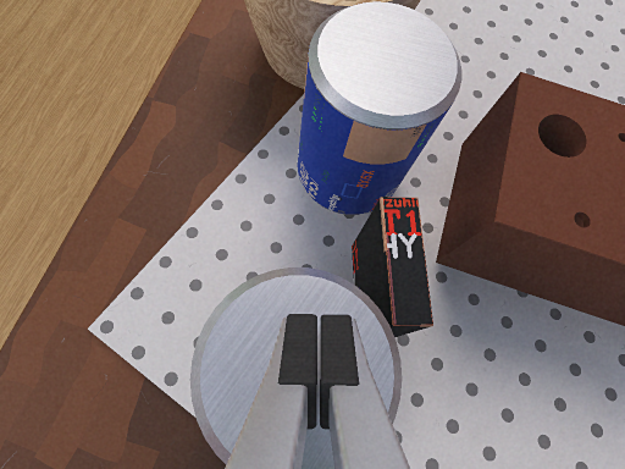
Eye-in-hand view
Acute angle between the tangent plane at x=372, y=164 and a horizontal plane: 90°
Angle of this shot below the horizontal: 70°
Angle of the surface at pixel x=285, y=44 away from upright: 13°
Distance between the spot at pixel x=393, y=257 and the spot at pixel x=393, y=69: 8.6 centimetres
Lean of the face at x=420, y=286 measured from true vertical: 89°
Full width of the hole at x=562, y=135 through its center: 2.7 centimetres
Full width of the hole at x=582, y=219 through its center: 0.9 centimetres
